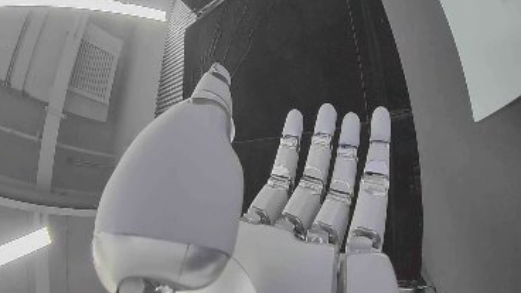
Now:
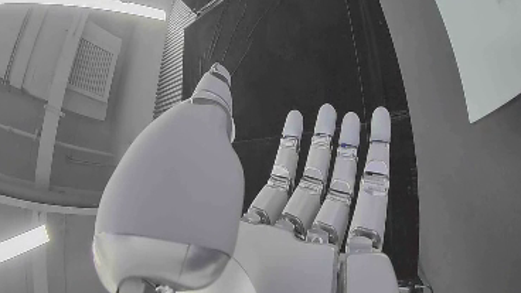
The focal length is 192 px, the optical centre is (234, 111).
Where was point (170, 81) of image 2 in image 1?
[171, 82]
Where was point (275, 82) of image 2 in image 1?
[276, 82]
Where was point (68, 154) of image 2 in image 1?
[70, 156]
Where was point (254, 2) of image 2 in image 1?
[254, 1]
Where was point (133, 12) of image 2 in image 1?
[134, 13]
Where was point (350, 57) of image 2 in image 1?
[351, 56]
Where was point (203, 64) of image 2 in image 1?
[204, 65]
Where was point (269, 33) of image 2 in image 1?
[270, 32]
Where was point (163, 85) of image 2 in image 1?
[164, 86]
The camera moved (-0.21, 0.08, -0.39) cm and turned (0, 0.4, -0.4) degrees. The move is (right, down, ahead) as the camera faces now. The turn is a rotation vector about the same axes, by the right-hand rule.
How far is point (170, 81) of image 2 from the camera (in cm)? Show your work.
Same point in image 1: (171, 82)
Lens distortion: small
With the camera's turn undone = (171, 82) rotated by (0, -0.4, 0.4) degrees = (170, 81)
Parallax in x = 170 − 170 = 0 px, too small to triangulate
Depth by eye ≈ 145.0 cm
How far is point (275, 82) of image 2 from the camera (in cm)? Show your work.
Same point in image 1: (276, 82)
Lens distortion: too large to triangulate
Depth by eye ≈ 88.1 cm
